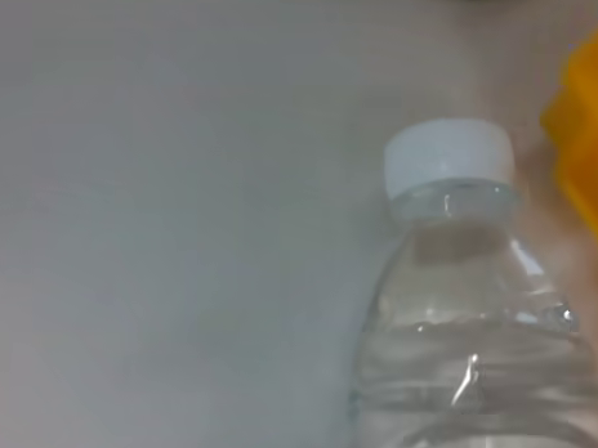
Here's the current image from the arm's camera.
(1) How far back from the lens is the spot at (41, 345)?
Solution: 21.5 centimeters
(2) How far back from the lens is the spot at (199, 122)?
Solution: 23.5 centimeters
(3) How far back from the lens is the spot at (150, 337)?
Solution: 21.7 centimeters
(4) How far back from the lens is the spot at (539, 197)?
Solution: 23.5 centimeters
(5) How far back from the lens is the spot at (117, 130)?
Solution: 23.3 centimeters
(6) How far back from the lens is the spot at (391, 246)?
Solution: 22.9 centimeters
